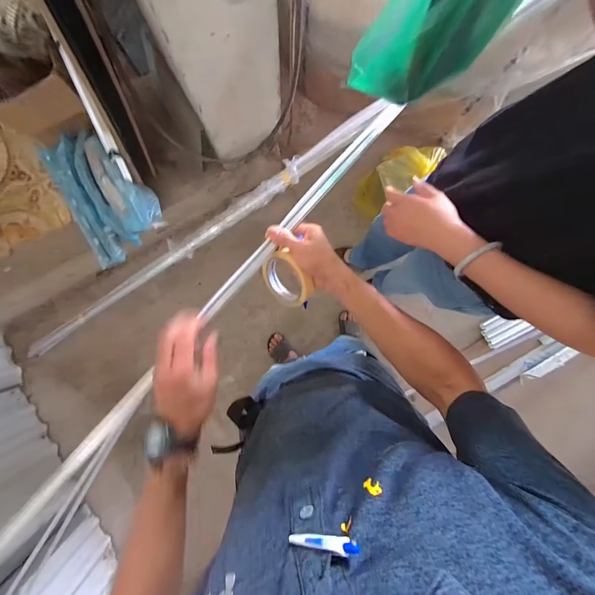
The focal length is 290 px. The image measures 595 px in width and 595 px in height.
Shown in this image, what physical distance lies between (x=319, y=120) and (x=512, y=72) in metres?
0.792

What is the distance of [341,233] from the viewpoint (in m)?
1.494

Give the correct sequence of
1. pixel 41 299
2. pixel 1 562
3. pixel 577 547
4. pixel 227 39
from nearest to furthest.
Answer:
pixel 577 547
pixel 227 39
pixel 1 562
pixel 41 299

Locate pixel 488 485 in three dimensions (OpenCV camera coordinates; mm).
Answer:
(154, 152, 236)

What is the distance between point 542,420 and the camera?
1.512 meters

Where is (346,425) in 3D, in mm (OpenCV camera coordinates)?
(63, 163, 373)

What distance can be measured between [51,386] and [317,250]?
1566mm

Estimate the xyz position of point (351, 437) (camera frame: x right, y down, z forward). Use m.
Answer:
(0.065, 0.169, 0.353)

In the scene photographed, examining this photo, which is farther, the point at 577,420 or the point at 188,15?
the point at 577,420

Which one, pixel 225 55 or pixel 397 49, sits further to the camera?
pixel 225 55

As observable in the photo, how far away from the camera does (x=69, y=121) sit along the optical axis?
39.99 inches

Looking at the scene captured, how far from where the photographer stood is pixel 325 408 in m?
0.408

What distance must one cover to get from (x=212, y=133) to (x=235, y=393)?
3.519 ft

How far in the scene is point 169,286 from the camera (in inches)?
56.74

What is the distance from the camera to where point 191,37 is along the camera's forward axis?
0.590 metres

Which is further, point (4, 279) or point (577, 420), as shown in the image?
point (577, 420)

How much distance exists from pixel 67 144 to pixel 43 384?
1050mm

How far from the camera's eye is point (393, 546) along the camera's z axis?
0.199m

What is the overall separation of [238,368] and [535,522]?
127.6cm

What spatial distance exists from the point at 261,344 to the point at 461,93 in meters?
1.383

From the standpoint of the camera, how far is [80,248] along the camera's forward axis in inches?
50.49

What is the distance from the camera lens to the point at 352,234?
146.6cm

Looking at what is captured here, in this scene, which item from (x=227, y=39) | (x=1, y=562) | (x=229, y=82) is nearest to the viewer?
(x=227, y=39)
